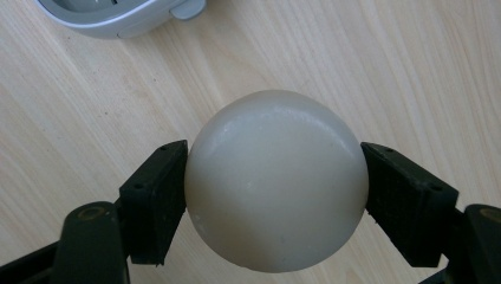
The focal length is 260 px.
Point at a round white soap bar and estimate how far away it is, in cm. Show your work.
Location: (277, 180)
Endpoints: (186, 181), (368, 181)
Apparent size = 368 − 186 = 182 px
Actual size ≈ 5.8 cm
Depth = focal length × actual size / apparent size = 260 × 5.8 / 182 = 8.3 cm
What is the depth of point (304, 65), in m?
0.20
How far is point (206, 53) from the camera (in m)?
0.18
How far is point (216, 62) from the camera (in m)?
0.19
